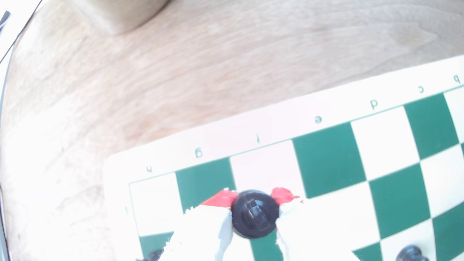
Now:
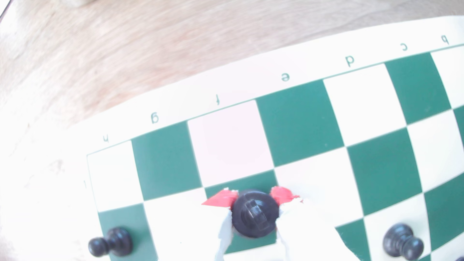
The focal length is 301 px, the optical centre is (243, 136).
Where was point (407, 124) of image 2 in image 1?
[420, 159]
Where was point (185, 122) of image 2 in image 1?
[228, 158]
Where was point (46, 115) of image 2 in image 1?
[84, 141]
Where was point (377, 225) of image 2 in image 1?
[391, 247]
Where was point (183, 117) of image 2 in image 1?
[226, 153]
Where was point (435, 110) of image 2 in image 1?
[445, 146]
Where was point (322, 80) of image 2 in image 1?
[349, 122]
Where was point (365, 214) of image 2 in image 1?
[381, 238]
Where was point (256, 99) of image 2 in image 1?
[292, 139]
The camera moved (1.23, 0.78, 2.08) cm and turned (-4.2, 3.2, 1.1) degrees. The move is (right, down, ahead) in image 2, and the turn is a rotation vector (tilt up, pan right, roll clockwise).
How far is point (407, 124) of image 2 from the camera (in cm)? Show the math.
Match in image 1: (420, 159)
Lens distortion: too large to triangulate
Estimated depth: about 13.8 cm
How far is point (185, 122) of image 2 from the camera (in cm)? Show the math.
Match in image 1: (228, 158)
Lens distortion: small
Without the rotation = (228, 158) rotated by (4.2, -3.2, -1.1) degrees = (211, 136)
Disparity in x = 211 - 185 = 26 px
Pixels from centre = 211 - 243 = -32 px
Depth = (focal length * move right - pixels from centre * move ahead) / disparity = (301 * 1.23 - (-32) * 2.08) / 26 = (370.23 - (-66.56)) / 26 = 436.79 / 26 = 16.8 cm
